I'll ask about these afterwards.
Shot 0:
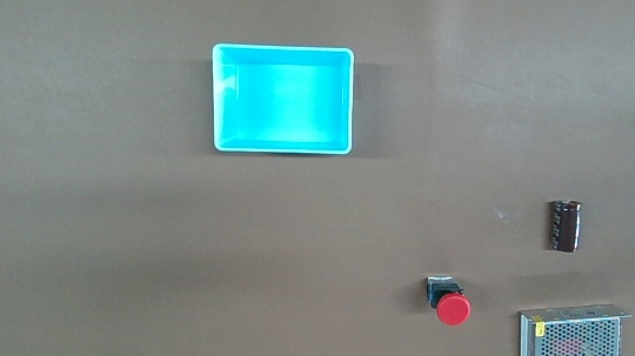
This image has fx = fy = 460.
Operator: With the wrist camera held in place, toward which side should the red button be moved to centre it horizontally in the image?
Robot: left
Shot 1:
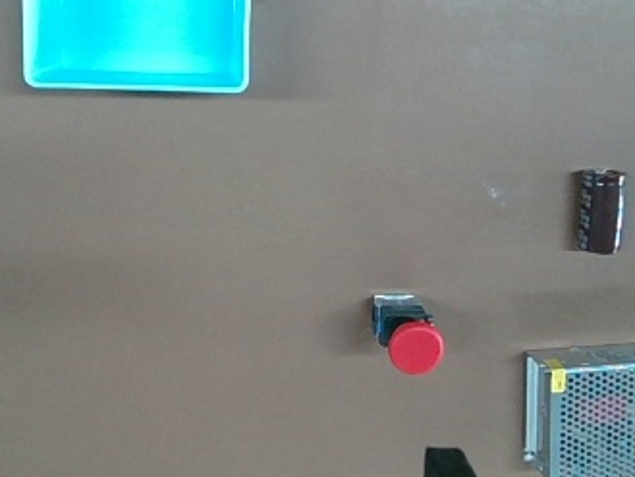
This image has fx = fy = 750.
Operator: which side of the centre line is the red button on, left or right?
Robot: right
